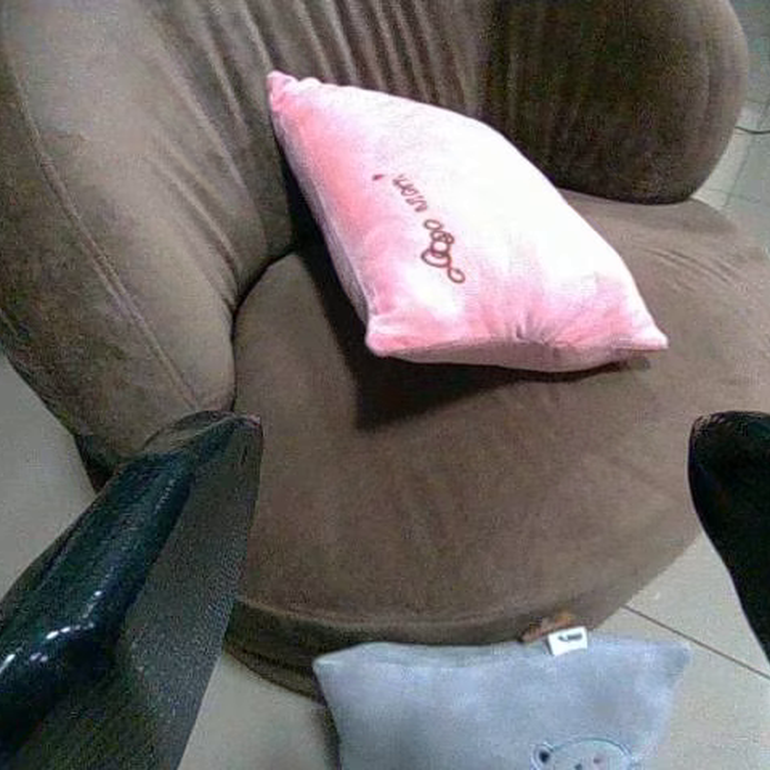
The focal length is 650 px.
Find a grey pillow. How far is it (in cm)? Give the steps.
Location: (499, 706)
Opposite edges: (328, 701), (669, 701)
Span in pixels = 669 - 328 = 341 px
Real span ≈ 24.7 cm
Distance = focal length × real span / span in pixels = 650 × 24.7 / 341 = 47.1 cm
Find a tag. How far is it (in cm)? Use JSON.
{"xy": [571, 640], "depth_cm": 48.2}
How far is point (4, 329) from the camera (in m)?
0.411
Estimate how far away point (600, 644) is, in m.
0.486
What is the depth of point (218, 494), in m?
0.083
